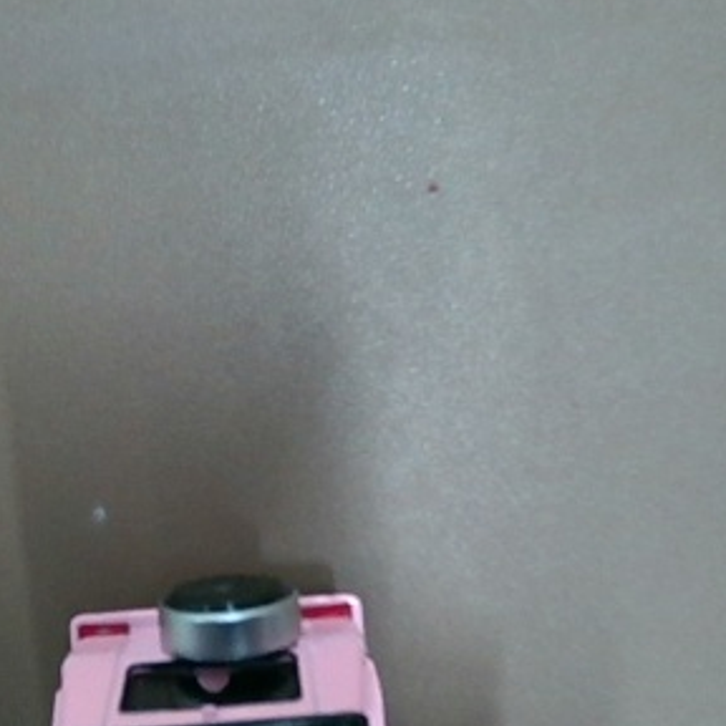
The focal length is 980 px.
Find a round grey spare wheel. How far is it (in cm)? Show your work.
Location: (233, 616)
Edge pixels: (160, 620), (298, 620)
Apparent size = 298 − 160 = 138 px
True size ≈ 2.1 cm
Distance from the camera = focal length × true size ÷ apparent size = 980 × 2.1 ÷ 138 = 14.9 cm
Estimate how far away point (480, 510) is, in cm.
17.5
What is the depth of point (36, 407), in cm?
17.1
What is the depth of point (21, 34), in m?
0.16
